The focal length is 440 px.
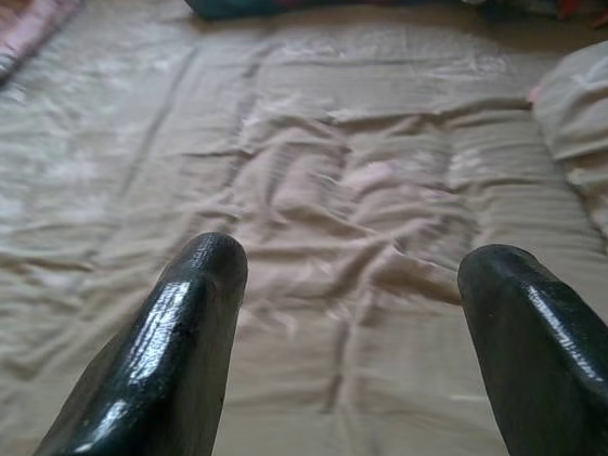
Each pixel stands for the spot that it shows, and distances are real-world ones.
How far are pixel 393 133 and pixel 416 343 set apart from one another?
349 millimetres

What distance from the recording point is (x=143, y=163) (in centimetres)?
63.7

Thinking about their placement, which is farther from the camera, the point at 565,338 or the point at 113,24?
the point at 113,24

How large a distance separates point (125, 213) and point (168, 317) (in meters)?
0.54

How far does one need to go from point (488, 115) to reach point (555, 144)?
5.77 inches

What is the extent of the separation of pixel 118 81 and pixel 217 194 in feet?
1.37

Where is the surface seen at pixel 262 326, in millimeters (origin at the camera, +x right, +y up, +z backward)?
(-40, -95, -419)

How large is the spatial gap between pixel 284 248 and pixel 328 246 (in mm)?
50

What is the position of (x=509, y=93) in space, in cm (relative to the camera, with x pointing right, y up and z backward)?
(32.3, 21.1, -66.6)

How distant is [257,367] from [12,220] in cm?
40.3

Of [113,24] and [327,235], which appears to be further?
[113,24]

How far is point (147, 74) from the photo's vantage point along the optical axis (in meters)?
0.84

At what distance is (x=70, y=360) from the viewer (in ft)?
1.35

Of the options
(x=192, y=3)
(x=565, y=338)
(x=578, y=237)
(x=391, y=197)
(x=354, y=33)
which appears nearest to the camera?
(x=565, y=338)

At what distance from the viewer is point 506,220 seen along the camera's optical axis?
1.618 feet

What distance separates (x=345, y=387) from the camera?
14.38 inches

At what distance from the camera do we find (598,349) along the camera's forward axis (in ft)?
0.20

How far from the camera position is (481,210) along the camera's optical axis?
511 mm

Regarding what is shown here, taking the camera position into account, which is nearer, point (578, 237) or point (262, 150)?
point (578, 237)

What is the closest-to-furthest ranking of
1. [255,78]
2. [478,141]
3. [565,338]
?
[565,338] → [478,141] → [255,78]

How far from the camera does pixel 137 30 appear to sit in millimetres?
986

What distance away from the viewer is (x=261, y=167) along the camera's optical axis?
1.978 ft

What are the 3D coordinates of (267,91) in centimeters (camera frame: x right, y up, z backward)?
(-6.3, 23.4, -75.1)
